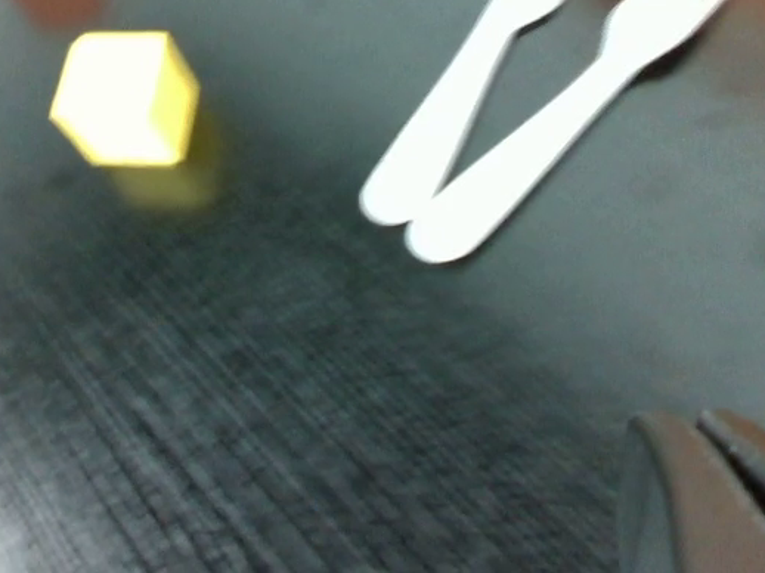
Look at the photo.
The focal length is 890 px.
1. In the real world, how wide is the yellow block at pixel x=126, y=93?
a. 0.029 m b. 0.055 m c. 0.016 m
b
